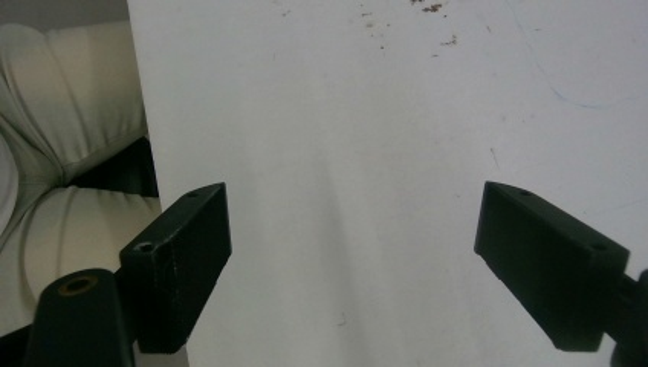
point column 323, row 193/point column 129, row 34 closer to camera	point column 323, row 193
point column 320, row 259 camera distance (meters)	0.22
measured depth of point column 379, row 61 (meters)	0.25
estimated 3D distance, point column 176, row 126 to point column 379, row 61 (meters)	0.16
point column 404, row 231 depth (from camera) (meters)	0.23
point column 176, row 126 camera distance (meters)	0.24
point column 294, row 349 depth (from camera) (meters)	0.21
